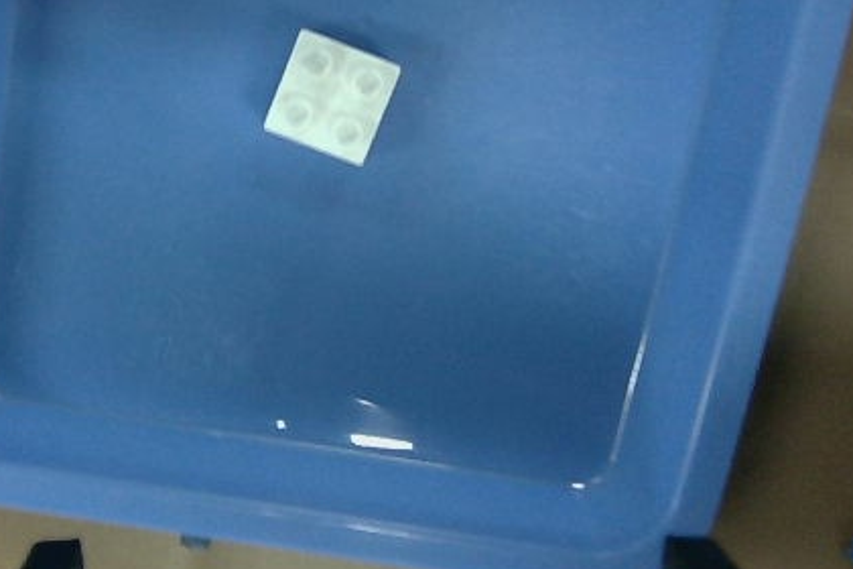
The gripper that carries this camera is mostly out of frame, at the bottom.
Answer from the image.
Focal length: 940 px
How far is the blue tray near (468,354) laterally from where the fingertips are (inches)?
1.7 inches right.
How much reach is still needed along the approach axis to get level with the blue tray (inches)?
6.4 inches.
